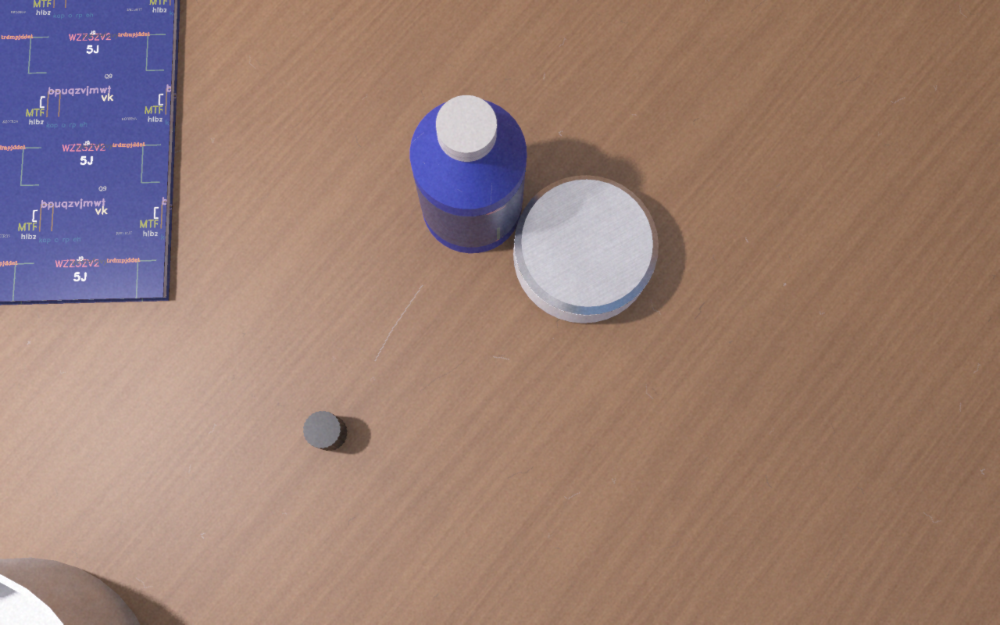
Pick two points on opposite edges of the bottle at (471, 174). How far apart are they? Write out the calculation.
Actual span ~ 5.9 cm
Edge pixels: (413, 174), (525, 174)
Apparent span = 525 - 413 = 112 px
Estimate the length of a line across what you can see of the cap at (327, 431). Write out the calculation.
Actual span ~ 2.5 cm
Edge pixels: (304, 423), (345, 437)
Apparent span = sqrt((345 - 304)**2 + (437 - 423)**2) = 43 px
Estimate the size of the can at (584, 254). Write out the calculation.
Actual span ~ 8.7 cm
Edge pixels: (578, 322), (593, 175)
Apparent span = sqrt((593 - 578)**2 + (322 - 175)**2) = 148 px
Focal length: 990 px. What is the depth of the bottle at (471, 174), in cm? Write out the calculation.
Distance from the camera = focal length * actual span / apparent span = 990 * 5.9 / 112 = 52.2 cm
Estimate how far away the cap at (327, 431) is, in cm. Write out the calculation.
Distance from the camera = focal length * actual span / apparent span = 990 * 2.5 / 43 = 57.6 cm
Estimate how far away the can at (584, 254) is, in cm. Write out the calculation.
Distance from the camera = focal length * actual span / apparent span = 990 * 8.7 / 148 = 58.2 cm
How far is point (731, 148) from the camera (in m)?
0.628
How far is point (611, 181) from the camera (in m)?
0.590
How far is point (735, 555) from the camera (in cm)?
58.0
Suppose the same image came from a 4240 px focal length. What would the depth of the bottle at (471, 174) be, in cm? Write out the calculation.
Distance from the camera = focal length * actual span / apparent span = 4240 * 5.9 / 112 = 223.4 cm
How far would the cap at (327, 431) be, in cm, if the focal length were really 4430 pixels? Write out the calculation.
Distance from the camera = focal length * actual span / apparent span = 4430 * 2.5 / 43 = 257.6 cm
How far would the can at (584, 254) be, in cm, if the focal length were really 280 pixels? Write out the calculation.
Distance from the camera = focal length * actual span / apparent span = 280 * 8.7 / 148 = 16.5 cm
